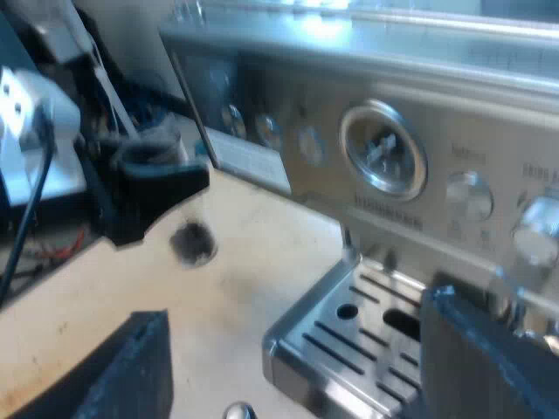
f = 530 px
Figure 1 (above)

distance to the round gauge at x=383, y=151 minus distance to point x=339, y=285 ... -26.0 centimetres.
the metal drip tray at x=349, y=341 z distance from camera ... 43.8 centimetres.
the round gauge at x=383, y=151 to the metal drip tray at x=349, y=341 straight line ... 24.7 centimetres.
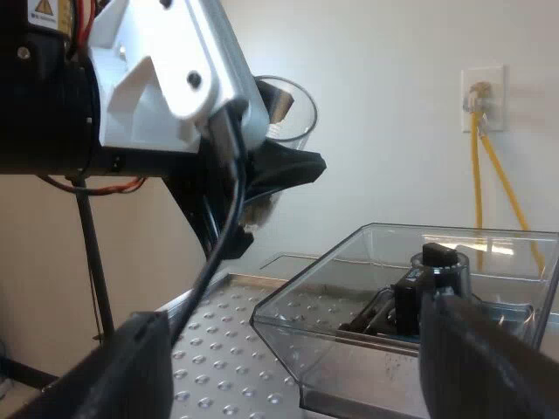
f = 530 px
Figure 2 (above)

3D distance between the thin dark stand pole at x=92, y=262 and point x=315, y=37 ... 69.4 centimetres.
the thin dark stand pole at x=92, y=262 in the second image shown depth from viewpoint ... 116.3 centimetres.
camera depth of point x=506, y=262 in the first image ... 21.0 centimetres.
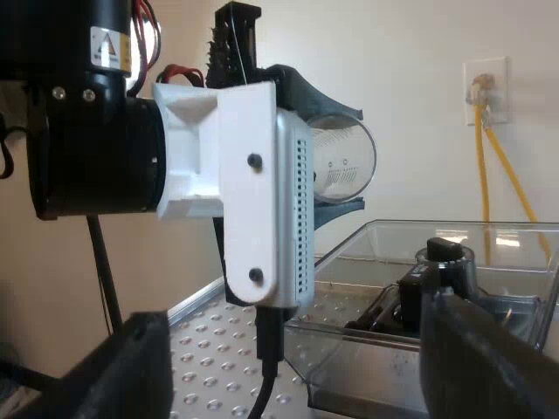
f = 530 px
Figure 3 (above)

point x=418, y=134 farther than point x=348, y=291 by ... 75.3 centimetres.
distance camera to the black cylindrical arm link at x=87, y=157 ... 23.1 centimetres.
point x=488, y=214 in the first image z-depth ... 20.2 centimetres.
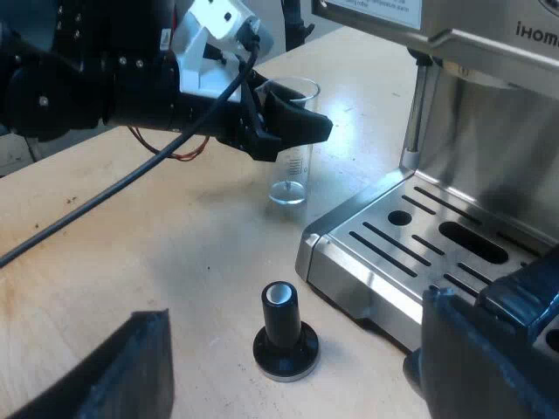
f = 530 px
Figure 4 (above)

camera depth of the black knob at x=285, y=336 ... 37.7 centimetres.
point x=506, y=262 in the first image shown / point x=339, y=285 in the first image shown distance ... 28.4 centimetres.
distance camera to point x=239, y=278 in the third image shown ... 20.9 centimetres.
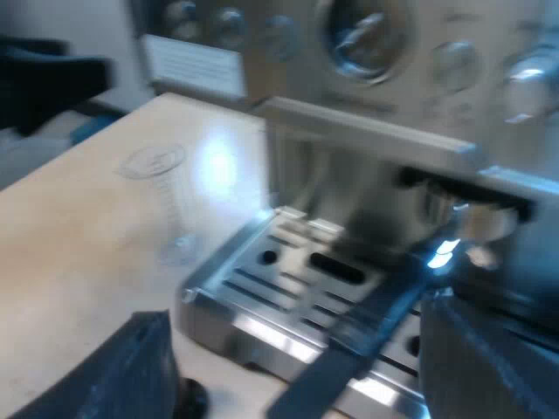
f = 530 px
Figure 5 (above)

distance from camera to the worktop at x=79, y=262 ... 55.3 centimetres.
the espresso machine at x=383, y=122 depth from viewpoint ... 23.9 centimetres.
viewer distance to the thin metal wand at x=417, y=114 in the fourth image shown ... 41.3 centimetres.
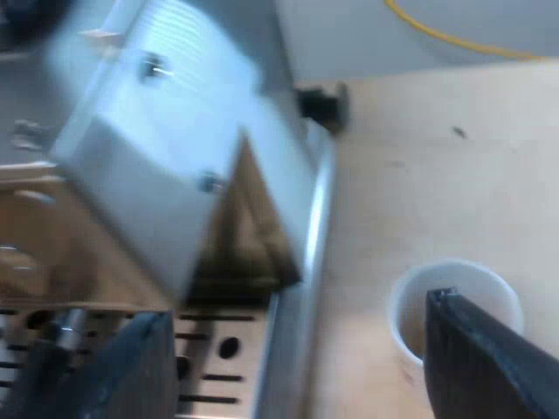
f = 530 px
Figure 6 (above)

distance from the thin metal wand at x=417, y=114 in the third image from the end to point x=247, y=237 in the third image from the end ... 19.5 centimetres.
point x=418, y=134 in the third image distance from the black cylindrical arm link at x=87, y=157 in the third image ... 95.8 centimetres.
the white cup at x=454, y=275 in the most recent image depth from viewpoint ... 37.7 centimetres.
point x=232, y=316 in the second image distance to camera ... 40.7 centimetres.
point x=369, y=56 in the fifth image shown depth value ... 22.6 centimetres.
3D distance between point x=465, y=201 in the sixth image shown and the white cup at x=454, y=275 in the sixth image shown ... 15.5 centimetres.
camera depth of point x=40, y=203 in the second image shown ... 185.1 centimetres.
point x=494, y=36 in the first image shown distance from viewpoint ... 17.7 centimetres.
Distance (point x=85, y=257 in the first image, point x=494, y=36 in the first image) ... 63.7 centimetres.
